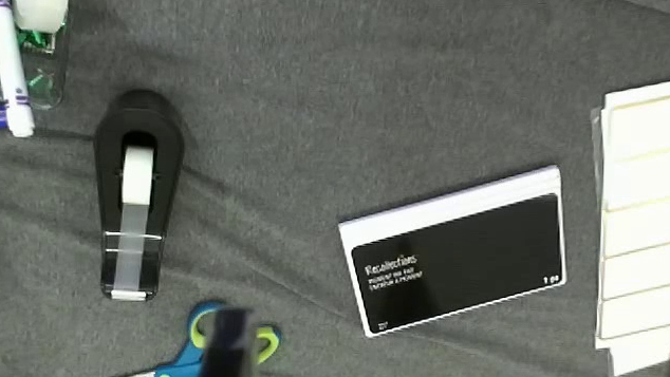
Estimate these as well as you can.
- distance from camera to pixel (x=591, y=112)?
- 0.659 meters
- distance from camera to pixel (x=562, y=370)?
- 0.790 meters
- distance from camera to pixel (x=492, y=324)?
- 0.747 meters
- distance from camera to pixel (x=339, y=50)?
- 0.604 meters
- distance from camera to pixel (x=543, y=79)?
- 0.638 meters
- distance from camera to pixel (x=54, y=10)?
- 0.497 meters
